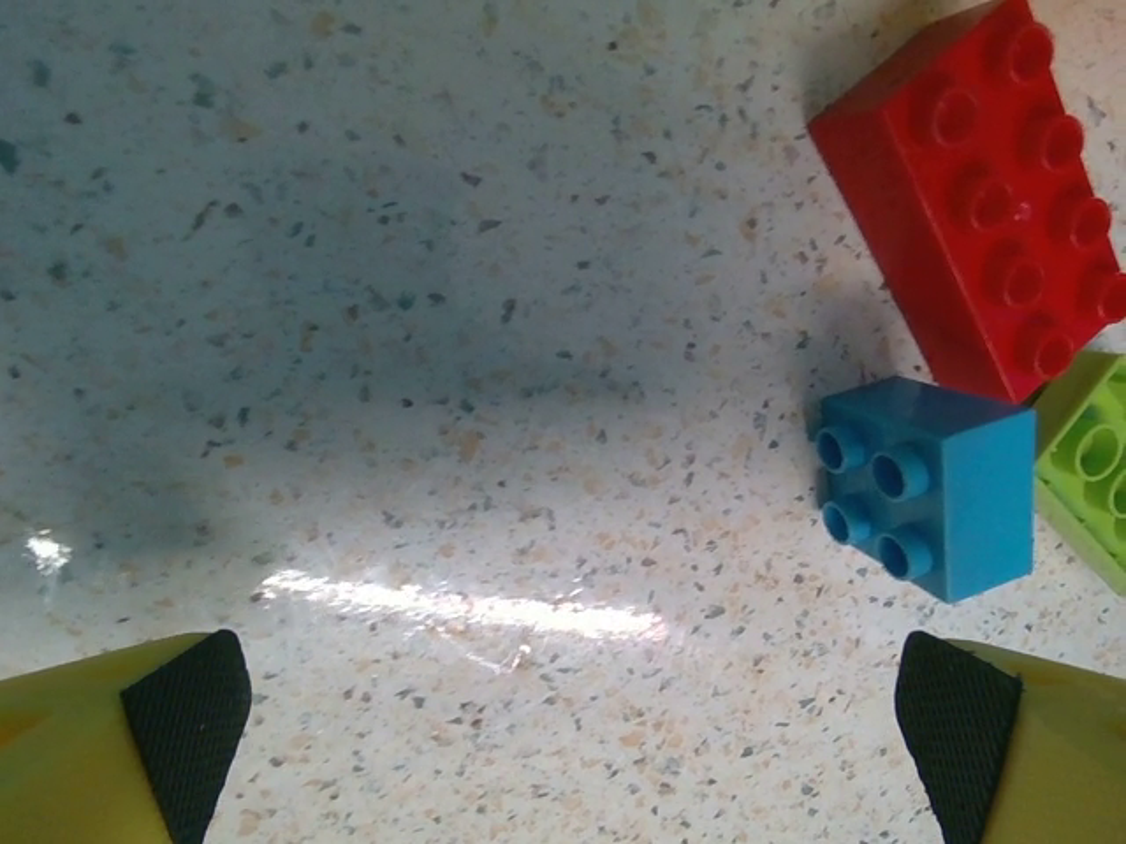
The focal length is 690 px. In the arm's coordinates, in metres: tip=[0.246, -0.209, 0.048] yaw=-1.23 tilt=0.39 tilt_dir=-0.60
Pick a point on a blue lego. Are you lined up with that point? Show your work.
Blue lego: at (928, 465)
Spot straight below the gripper: (509, 558)
Gap right in the image ≈ 0.066 m
Gap up in the image ≈ 0.021 m
Image right, in the arm's axes = (cos(yaw), sin(yaw)) = (cos(-1.23), sin(-1.23)) = (0.334, -0.942)
Image up, in the arm's axes = (-sin(yaw), cos(yaw)) = (0.942, 0.334)
Move = gap right · image right + gap up · image up = 0.066 · (0.334, -0.942) + 0.021 · (0.942, 0.334) = (0.042, -0.055) m
New position = tip + move = (0.246, -0.209) + (0.042, -0.055) = (0.288, -0.264) m
Length of the move = √(0.042² + (-0.055)²) = 0.069 m
Lined up (within 0.02 m)? 0.069 ≥ 0.02, so no
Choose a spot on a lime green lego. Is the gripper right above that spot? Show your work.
Lime green lego: at (1081, 408)
Spot straight below the gripper: (509, 558)
Gap right in the image ≈ 0.118 m
Gap up in the image ≈ 0.025 m
Image right, in the arm's axes = (cos(yaw), sin(yaw)) = (cos(-1.23), sin(-1.23)) = (0.334, -0.942)
Image up, in the arm's axes = (-sin(yaw), cos(yaw)) = (0.942, 0.334)
Move = gap right · image right + gap up · image up = 0.118 · (0.334, -0.942) + 0.025 · (0.942, 0.334) = (0.063, -0.103) m
New position = tip + move = (0.246, -0.209) + (0.063, -0.103) = (0.309, -0.312) m
Length of the move = √(0.063² + (-0.103)²) = 0.121 m
Lined up (within 0.02 m)? 0.121 ≥ 0.02, so no
